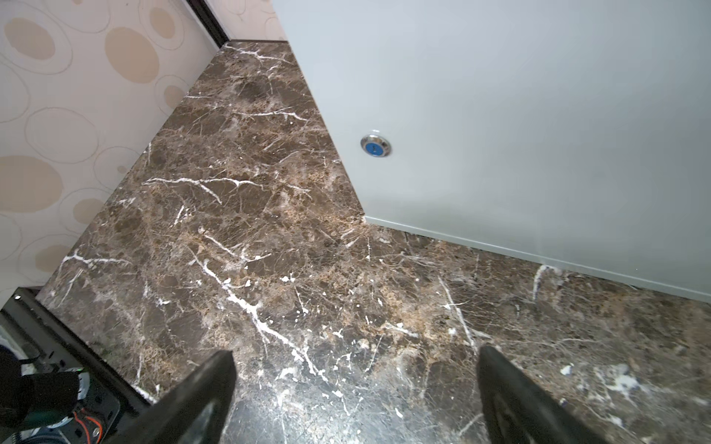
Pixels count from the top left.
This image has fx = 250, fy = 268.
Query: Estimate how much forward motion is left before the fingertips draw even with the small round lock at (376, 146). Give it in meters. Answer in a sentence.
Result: The axial distance from the jaws to the small round lock at (376, 146) is 0.148 meters.
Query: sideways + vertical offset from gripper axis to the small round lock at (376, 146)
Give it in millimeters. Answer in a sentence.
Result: In the gripper's frame, pointing the fingers straight at the small round lock at (376, 146) calls for a shift of 20 millimeters to the right and 44 millimeters up.
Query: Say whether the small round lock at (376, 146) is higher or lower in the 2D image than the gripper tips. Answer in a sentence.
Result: The small round lock at (376, 146) is higher in the 2D image.
